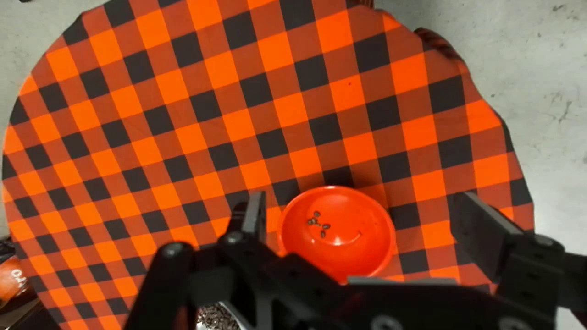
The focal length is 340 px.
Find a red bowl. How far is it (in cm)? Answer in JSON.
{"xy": [351, 251], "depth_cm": 51.9}
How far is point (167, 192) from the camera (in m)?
0.56
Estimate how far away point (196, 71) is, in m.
0.48
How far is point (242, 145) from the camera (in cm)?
50.5
